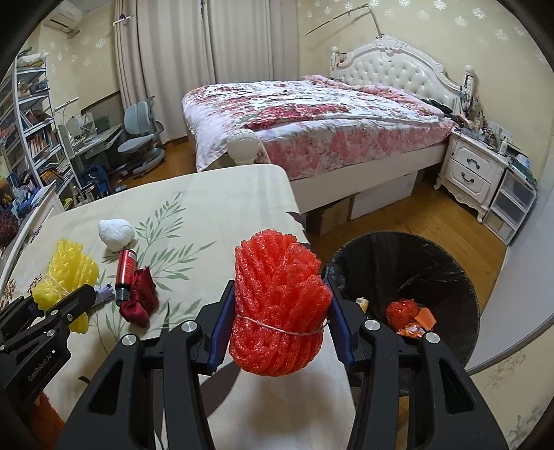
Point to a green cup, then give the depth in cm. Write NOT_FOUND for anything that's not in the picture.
NOT_FOUND
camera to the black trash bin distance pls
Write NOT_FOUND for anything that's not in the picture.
31.2 centimeters
